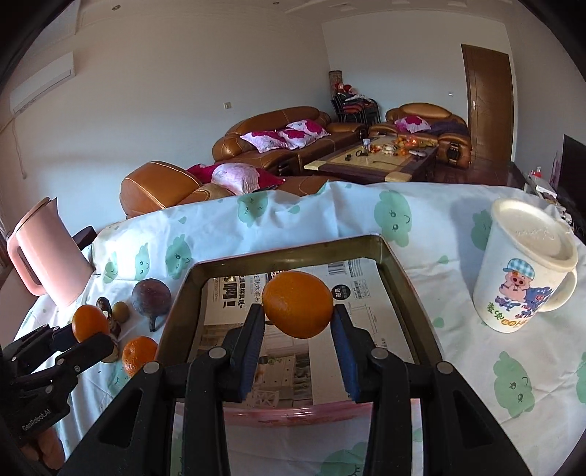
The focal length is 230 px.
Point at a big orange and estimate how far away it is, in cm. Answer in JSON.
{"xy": [297, 303], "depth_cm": 10.7}
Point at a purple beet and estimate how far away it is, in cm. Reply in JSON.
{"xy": [151, 296], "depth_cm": 20.9}
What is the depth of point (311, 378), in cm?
15.3
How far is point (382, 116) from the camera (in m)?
3.35
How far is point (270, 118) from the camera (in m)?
2.56
